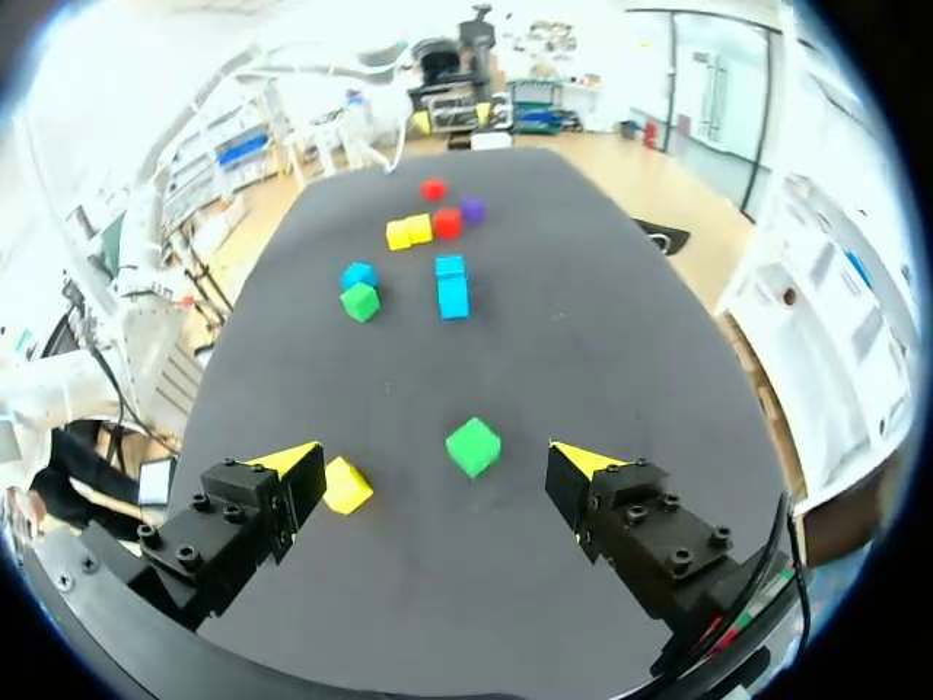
Prompt: Does the purple cube at <471, 207> fall short of being as close to the camera as the yellow cube at <347, 492>?
Response: yes

Prompt: If the true camera distance of the purple cube at <471, 207> were mistakenly recorded as the distance of the green cube at <474, 445>, would the recorded value for the green cube at <474, 445> be too high or too low?
Response: too high

Prompt: Would a camera move just long enough to touch the yellow cube at <347, 492> be too short to touch the blue cube at <357, 273>?
Response: yes

Prompt: Would the green cube at <474, 445> lead if the blue cube at <357, 273> and the green cube at <474, 445> got reeled in toward the camera together?
Response: yes

